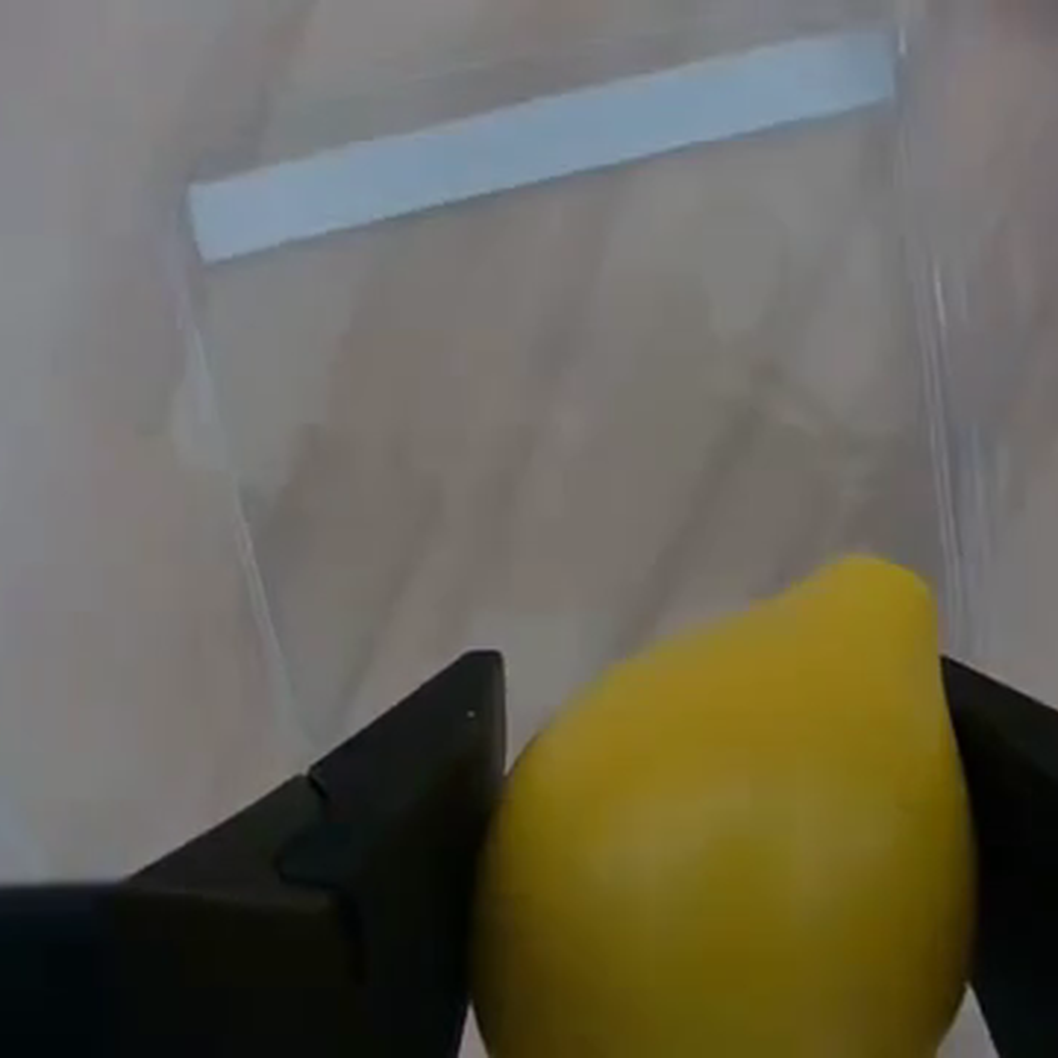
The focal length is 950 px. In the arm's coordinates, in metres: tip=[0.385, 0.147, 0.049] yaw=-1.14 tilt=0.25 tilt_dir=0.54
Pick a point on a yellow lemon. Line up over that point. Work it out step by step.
Yellow lemon: pixel (727, 806)
Spot straight below the gripper: (702, 703)
Offset right in the picture ≈ 0.000 m
Offset up in the picture ≈ 0.002 m
Picture right, in the arm's axes = (cos(yaw), sin(yaw)) = (cos(-1.14), sin(-1.14)) = (0.418, -0.909)
Picture up, in the arm's axes = (-sin(yaw), cos(yaw)) = (0.909, 0.418)
Move = offset right · picture right + offset up · picture up = 0.000 · (0.418, -0.909) + 0.002 · (0.909, 0.418) = (0.002, 0.001) m
New position = tip + move = (0.385, 0.147) + (0.002, 0.001) = (0.387, 0.148) m
Distance to move = √(0.002² + 0.001²) = 0.002 m
Lined up before moving (within 0.02 m)? 0.002 < 0.02, so yes
